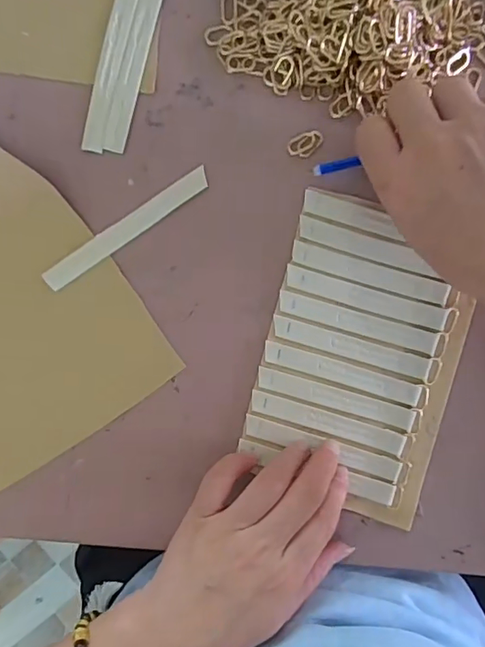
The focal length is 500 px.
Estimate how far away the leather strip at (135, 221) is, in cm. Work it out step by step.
Opposite edges: (47, 284), (205, 174)
True size ≈ 11.8 cm
Apparent size = √((205 - 47)² + (284 - 174)²) = 193 px
Distance = focal length · true size / apparent size = 500 · 11.8 / 193 = 30.6 cm
